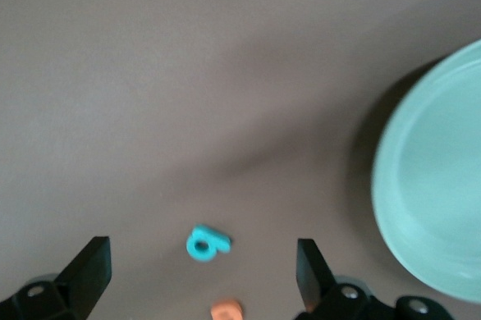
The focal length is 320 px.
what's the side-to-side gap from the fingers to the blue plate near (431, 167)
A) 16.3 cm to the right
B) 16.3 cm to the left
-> A
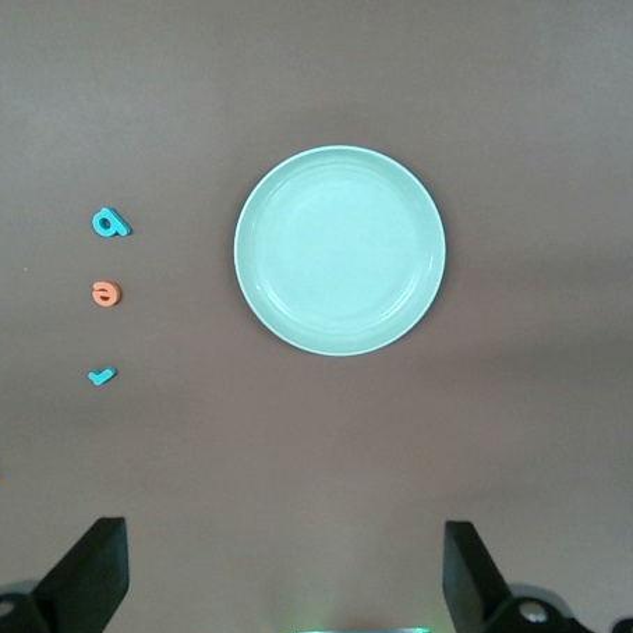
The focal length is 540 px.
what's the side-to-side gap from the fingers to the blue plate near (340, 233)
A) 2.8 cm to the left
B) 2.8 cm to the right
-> B
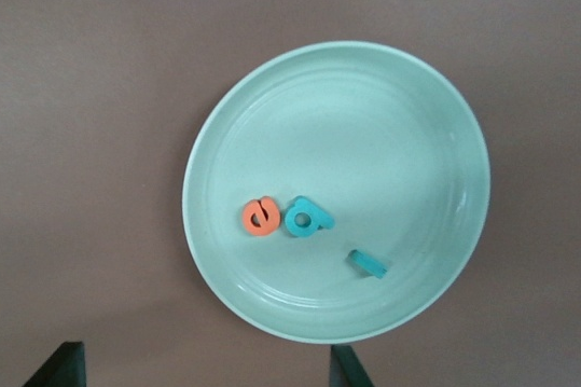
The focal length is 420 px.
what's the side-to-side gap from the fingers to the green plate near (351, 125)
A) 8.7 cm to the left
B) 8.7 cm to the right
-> B
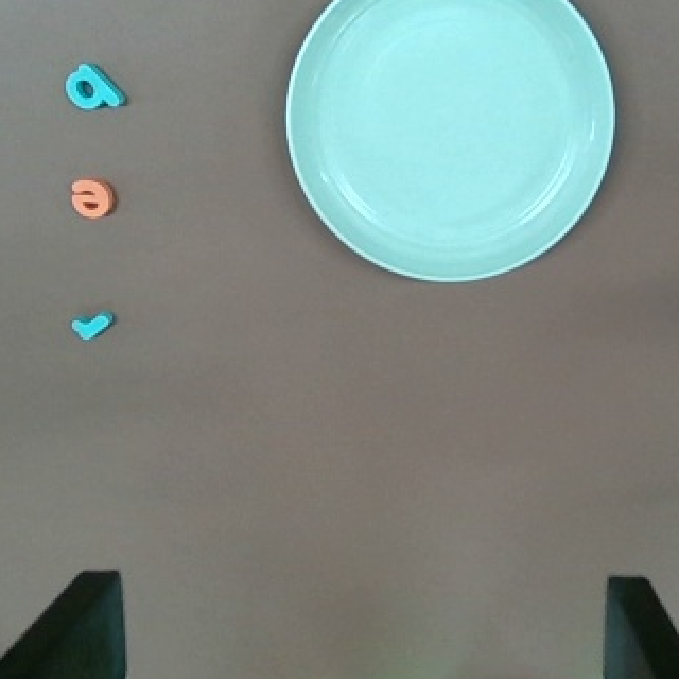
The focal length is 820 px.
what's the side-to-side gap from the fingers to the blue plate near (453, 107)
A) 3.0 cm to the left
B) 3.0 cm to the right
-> B
